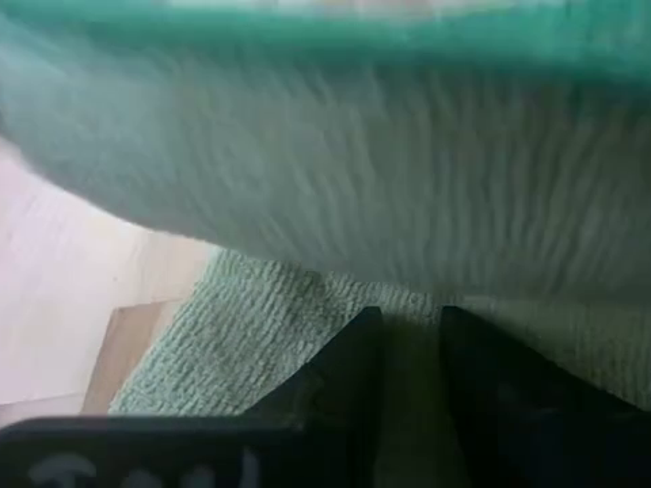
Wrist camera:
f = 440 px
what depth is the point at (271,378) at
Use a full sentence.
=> The point at (271,378) has a depth from the camera of 11.1 centimetres.
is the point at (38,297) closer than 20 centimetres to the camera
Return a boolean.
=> true
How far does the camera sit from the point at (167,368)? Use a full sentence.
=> The range from the camera to the point at (167,368) is 11.7 centimetres.
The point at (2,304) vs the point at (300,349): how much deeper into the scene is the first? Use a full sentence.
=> From the camera, the point at (2,304) is more distant than the point at (300,349) by 2.8 centimetres.
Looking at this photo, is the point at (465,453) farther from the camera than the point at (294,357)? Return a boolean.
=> false
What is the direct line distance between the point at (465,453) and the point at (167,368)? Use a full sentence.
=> The 3D distance between the point at (465,453) and the point at (167,368) comes to 7.6 centimetres.
